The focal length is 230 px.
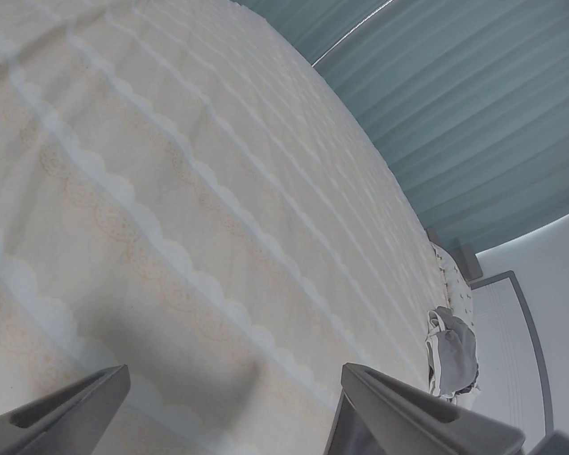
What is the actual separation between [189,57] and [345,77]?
4.424 feet

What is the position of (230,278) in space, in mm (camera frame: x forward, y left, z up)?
(158, 38, -36)

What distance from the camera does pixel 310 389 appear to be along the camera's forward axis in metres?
0.171

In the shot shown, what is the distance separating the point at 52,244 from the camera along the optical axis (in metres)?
0.079

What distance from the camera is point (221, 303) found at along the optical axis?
144mm

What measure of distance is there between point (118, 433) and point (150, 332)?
0.055 m

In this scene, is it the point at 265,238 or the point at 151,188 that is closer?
the point at 151,188

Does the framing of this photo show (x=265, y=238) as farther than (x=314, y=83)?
No

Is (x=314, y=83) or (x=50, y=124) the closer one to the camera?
(x=50, y=124)

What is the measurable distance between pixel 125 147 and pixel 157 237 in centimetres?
7.3

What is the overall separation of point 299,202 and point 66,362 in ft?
0.855

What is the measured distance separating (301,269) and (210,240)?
0.335ft

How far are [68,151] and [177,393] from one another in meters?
0.161

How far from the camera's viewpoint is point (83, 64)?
0.427ft

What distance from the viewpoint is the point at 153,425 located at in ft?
0.255

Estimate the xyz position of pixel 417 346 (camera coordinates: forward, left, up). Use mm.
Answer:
(442, -300, -243)

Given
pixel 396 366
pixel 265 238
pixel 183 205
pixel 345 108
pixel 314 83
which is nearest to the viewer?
pixel 183 205

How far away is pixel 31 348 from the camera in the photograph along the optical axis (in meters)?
0.053

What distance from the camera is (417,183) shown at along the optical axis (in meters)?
1.502

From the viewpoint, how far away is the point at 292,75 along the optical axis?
0.589 m

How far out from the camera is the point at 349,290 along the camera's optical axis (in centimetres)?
28.5

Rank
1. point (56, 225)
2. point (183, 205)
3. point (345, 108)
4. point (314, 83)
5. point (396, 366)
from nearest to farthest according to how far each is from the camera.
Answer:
1. point (56, 225)
2. point (183, 205)
3. point (396, 366)
4. point (314, 83)
5. point (345, 108)

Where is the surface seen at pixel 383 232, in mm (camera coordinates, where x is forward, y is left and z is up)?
(523, -225, -7)
